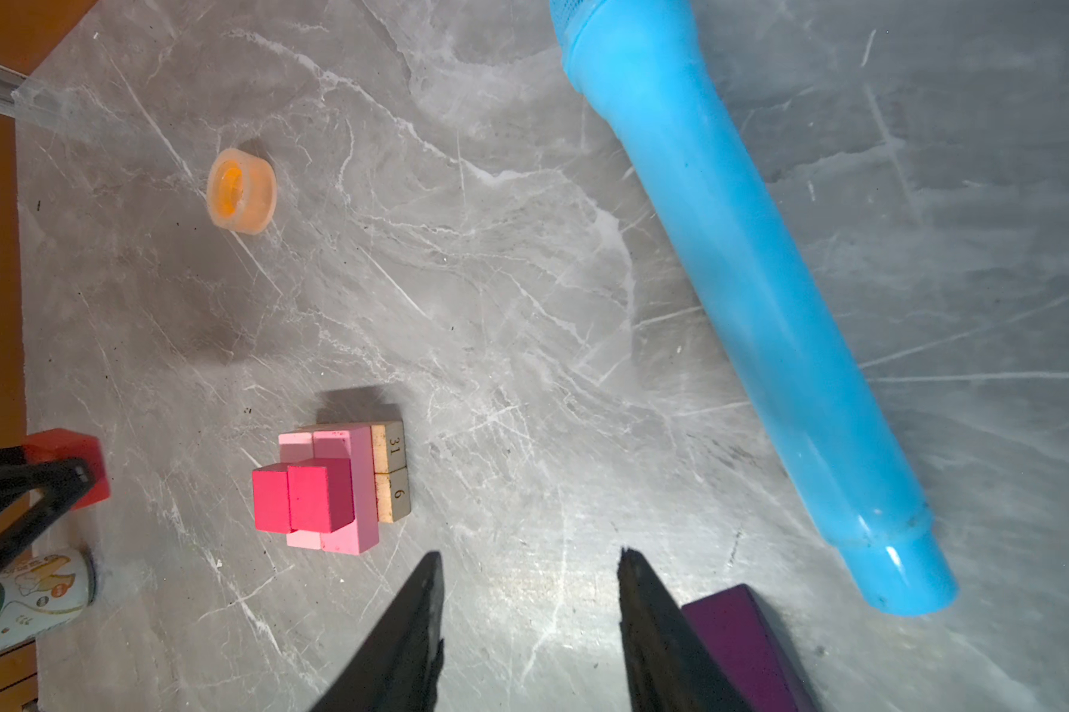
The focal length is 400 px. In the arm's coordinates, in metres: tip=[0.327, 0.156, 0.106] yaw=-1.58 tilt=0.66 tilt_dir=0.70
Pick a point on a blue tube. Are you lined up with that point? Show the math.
Blue tube: at (630, 49)
Where the gripper would land if it went straight down: (623, 468)
Error right in the picture ≈ 0.014 m
Error up in the picture ≈ 0.143 m
Picture right, in the arm's axes = (cos(yaw), sin(yaw)) = (cos(-1.58), sin(-1.58)) = (-0.009, -1.000)
Picture up, in the arm's axes = (-sin(yaw), cos(yaw)) = (1.000, -0.009)
Move = error right · picture right + error up · picture up = 0.014 · (-0.009, -1.000) + 0.143 · (1.000, -0.009) = (0.143, -0.015) m
Target = tip + move = (0.327, 0.156) + (0.143, -0.015) = (0.470, 0.141) m
Distance to move = √(0.143² + (-0.015)²) = 0.144 m
Lined up (within 0.02 m)? 0.144 ≥ 0.02, so no
